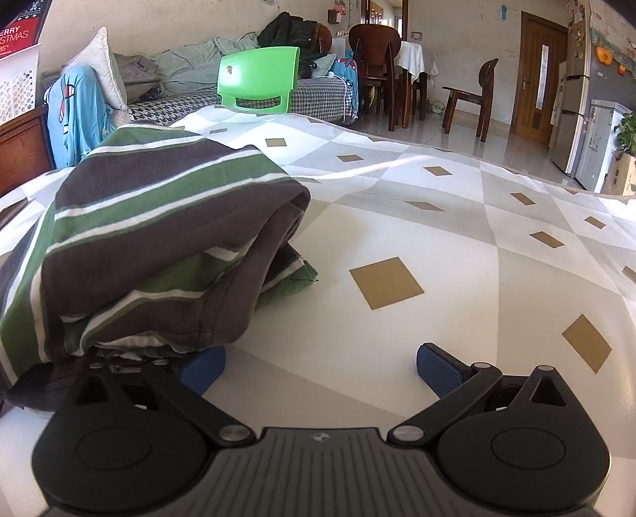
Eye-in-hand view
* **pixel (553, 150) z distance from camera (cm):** 211.4
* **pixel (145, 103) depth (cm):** 64.9
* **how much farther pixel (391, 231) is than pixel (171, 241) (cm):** 13.7
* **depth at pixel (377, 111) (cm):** 262.2
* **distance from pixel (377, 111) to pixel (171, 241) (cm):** 306.5
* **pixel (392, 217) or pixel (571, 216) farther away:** pixel (571, 216)
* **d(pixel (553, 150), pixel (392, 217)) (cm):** 320.3
